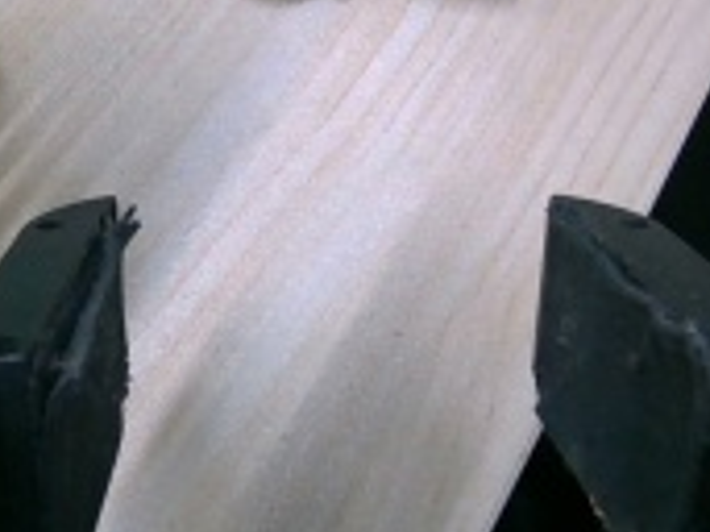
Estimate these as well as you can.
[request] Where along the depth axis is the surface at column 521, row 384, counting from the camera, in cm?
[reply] Approximately 12.9 cm
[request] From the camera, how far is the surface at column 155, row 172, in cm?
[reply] Approximately 13.8 cm
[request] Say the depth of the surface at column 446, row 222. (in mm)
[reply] Approximately 138 mm
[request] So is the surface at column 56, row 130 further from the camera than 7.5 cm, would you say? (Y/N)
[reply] Y
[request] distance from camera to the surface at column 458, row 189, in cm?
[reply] Approximately 14.1 cm
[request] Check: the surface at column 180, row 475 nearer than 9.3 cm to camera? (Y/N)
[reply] N
